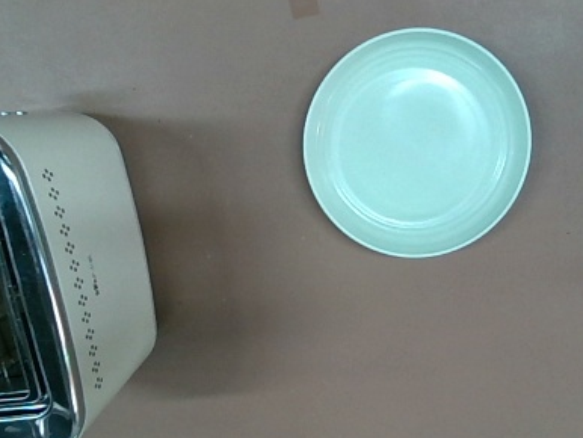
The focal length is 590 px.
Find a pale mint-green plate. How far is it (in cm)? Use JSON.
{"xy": [419, 129], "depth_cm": 52.7}
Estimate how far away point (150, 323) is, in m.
0.547
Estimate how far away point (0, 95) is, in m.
0.536
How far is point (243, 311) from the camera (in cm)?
58.0
